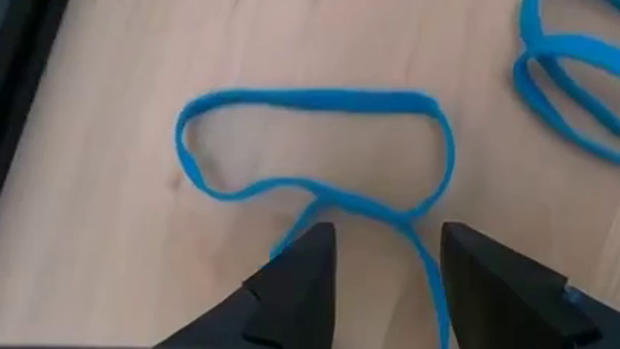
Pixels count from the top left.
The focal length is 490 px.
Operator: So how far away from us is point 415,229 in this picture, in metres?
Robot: I'd estimate 0.126 m.
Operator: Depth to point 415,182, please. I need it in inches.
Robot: About 4.9 in from the camera.
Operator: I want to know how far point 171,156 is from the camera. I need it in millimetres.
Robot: Roughly 131 mm.
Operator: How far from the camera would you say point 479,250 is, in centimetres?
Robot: Around 8.8 cm.
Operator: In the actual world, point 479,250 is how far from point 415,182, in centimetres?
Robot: Estimated: 3.9 cm.
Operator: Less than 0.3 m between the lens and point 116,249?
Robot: Yes.
